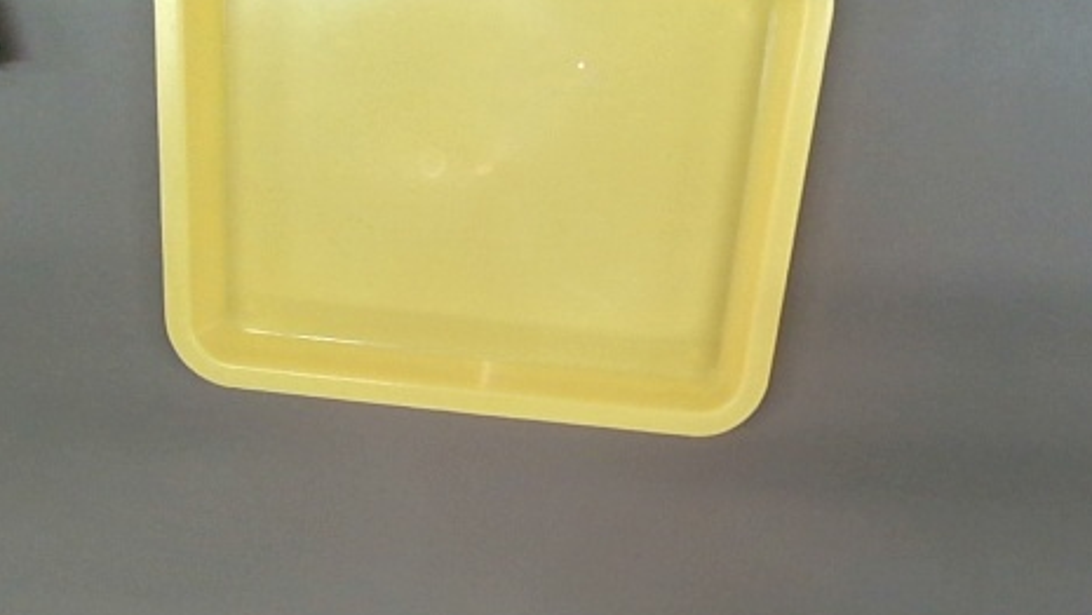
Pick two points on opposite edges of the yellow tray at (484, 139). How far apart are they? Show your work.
Physical span ~ 33.1 cm
Edges: (161, 120), (801, 185)
Span in pixels = sqrt((801 - 161)**2 + (185 - 120)**2) = 643 px
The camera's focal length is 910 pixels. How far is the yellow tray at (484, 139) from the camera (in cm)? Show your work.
Depth = focal length * physical span / span in pixels = 910 * 33.1 / 643 = 46.8 cm
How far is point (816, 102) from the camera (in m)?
0.452
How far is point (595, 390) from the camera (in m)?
0.514
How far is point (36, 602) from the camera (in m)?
0.589
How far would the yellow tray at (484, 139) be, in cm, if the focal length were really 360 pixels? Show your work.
Depth = focal length * physical span / span in pixels = 360 * 33.1 / 643 = 18.5 cm
